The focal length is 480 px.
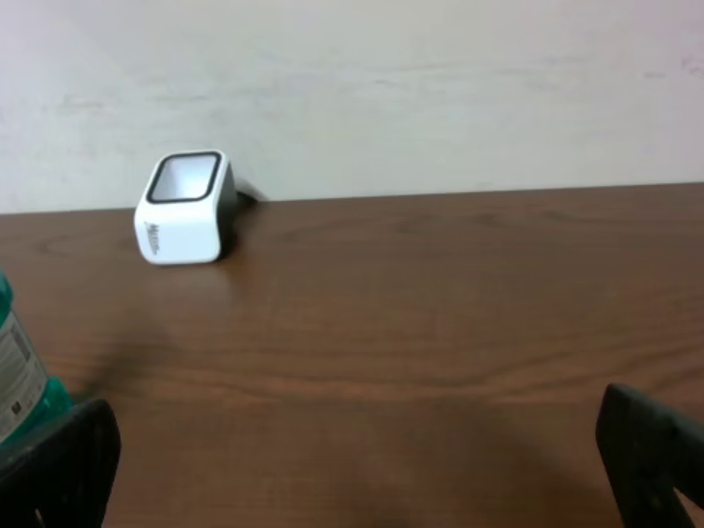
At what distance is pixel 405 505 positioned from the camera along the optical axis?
0.843 ft

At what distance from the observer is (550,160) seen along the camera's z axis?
1.824 feet

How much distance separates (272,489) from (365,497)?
0.054 m

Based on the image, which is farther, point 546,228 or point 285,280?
point 546,228

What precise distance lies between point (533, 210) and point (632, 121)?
0.145 m

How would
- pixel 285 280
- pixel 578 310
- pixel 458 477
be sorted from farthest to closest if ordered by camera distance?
1. pixel 285 280
2. pixel 578 310
3. pixel 458 477

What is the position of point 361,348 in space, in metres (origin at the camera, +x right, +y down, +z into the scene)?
(0.007, 0.065, 0.367)

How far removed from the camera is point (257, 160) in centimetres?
59.1

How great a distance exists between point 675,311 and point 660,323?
0.022 metres

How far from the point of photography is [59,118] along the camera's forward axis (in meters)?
0.587

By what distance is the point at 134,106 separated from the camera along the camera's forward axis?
22.50 inches

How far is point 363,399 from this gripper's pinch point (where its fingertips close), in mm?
236

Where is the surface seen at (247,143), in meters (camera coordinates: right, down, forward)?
(-0.129, -0.148, 0.582)

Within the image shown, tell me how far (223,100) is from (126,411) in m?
0.373

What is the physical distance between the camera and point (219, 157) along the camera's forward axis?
52.0cm

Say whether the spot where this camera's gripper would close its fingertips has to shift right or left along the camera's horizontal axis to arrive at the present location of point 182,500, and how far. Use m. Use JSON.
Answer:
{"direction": "left", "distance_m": 0.095}

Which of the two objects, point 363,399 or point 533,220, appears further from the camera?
point 533,220

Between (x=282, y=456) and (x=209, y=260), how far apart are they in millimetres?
259

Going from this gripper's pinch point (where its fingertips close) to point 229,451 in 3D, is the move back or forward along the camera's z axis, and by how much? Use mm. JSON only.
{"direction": "forward", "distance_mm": 201}

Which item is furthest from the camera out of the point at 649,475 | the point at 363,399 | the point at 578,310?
the point at 578,310

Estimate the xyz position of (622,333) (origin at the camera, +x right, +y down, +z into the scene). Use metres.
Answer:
(0.202, 0.052, 0.355)

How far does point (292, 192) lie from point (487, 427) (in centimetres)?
40.2

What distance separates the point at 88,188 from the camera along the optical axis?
634 mm

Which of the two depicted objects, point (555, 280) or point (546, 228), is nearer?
point (555, 280)

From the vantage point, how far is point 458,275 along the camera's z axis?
441 millimetres

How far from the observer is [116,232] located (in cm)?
58.3

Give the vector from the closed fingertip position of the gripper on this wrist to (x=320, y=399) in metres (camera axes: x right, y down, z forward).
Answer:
(-0.021, 0.059, 0.231)
